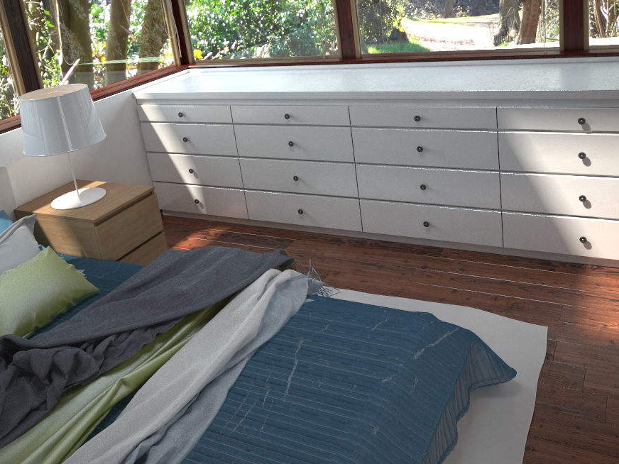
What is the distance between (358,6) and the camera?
3.71 m

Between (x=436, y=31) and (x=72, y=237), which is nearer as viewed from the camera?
(x=72, y=237)

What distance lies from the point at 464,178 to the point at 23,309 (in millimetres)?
2069

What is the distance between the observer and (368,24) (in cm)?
373

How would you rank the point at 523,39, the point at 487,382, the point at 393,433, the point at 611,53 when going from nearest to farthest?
the point at 393,433 < the point at 487,382 < the point at 611,53 < the point at 523,39

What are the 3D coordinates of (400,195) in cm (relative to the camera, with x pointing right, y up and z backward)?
(49, 20, -335)

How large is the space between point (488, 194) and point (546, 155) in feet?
1.16

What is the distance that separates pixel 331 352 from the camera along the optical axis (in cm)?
222

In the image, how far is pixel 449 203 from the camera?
127 inches

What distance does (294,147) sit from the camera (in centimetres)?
353

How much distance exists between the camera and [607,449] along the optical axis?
6.89ft

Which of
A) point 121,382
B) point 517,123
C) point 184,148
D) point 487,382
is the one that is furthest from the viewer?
point 184,148

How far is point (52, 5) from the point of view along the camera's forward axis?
348cm

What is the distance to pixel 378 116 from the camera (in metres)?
3.19

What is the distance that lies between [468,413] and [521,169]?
48.3 inches

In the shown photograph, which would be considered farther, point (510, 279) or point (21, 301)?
point (510, 279)

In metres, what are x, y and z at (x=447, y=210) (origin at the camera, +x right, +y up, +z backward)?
(0.72, 0.11, -3.25)

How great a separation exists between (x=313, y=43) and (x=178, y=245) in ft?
5.10

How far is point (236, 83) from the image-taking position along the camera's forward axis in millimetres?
3798

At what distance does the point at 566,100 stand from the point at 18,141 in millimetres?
2777

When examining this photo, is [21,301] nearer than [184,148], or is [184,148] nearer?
[21,301]

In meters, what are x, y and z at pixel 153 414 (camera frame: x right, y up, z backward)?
(-0.47, -0.54, -2.00)

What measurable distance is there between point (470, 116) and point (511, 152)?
0.84 ft
